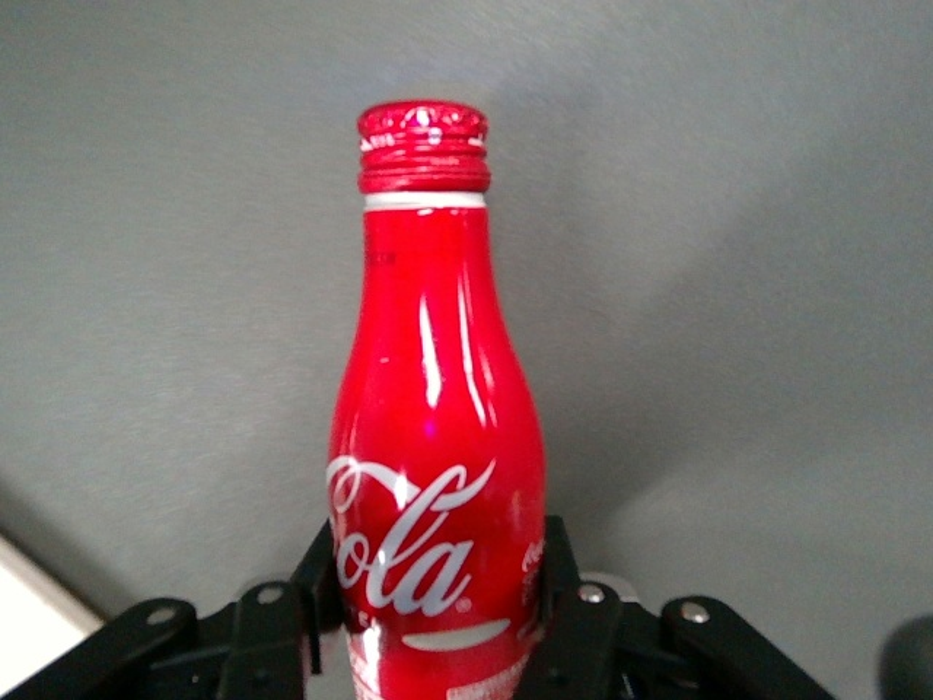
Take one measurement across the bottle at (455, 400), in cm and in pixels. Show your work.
Real size ≈ 3.9 cm
Endpoints: (337, 400), (531, 400)
Size in the image = 531 − 337 = 194 px
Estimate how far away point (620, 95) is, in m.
0.16
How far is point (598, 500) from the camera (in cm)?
18.2
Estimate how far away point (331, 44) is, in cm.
16.0
